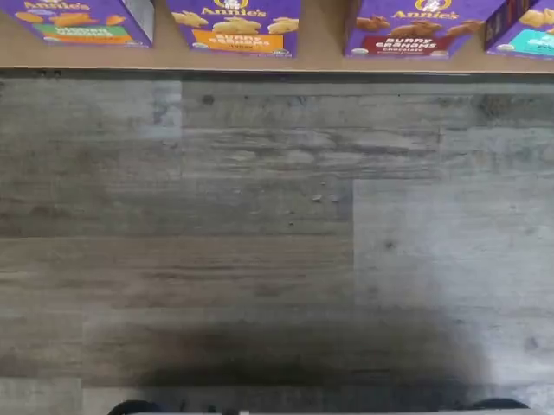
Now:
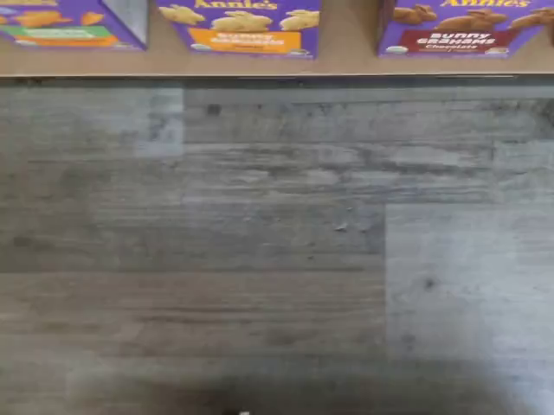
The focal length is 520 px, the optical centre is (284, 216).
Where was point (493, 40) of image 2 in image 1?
[435, 44]
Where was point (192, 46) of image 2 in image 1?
[193, 44]
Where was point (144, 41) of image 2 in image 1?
[151, 40]
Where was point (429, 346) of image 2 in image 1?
[388, 296]
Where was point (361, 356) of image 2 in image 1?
[332, 305]
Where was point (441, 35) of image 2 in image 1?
[394, 40]
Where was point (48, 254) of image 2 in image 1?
[66, 222]
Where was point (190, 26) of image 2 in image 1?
[194, 28]
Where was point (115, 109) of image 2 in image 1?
[124, 98]
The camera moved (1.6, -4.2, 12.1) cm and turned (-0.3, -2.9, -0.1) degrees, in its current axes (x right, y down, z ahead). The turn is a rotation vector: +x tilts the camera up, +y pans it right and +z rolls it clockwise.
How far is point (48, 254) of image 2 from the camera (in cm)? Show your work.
In image 1: (66, 222)
Lens distortion: small
With the camera's turn undone = (66, 222) rotated by (0.3, 2.9, 0.1) degrees = (96, 219)
Parallax in x = 96 − 48 = 48 px
Pixels from centre = 96 − 284 = -188 px
Depth = (focal length × move right − pixels from centre × move ahead) / parallax = (520 × 1.6 − (-188) × 12.1) / 48 = (832 − (-2274.8)) / 48 = 3106.8 / 48 = 64.7 cm
